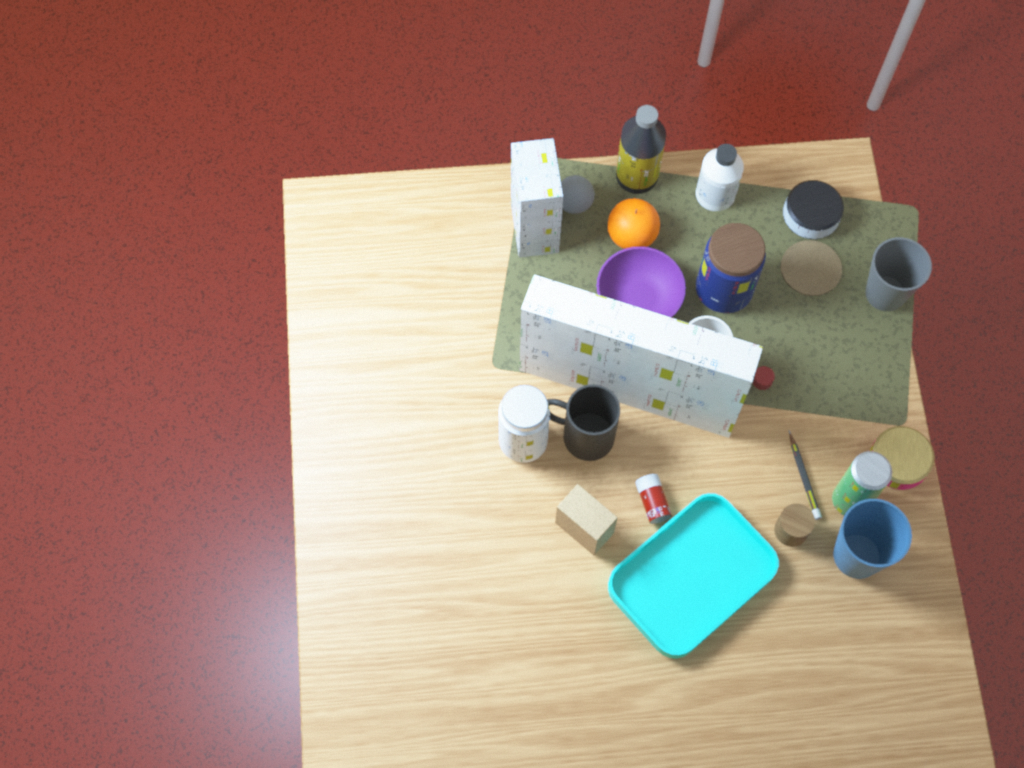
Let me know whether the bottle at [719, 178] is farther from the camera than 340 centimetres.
No.
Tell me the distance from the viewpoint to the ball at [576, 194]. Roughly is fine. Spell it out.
Two hundred twenty centimetres.
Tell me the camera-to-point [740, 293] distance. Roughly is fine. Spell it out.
Two hundred thirteen centimetres.
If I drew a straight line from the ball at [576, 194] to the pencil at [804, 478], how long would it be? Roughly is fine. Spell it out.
Fifty-three centimetres.
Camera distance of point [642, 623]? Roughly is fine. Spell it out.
Two hundred two centimetres.
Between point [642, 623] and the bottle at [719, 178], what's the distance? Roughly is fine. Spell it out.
Sixty-five centimetres.
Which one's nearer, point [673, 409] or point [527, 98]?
Point [673, 409].
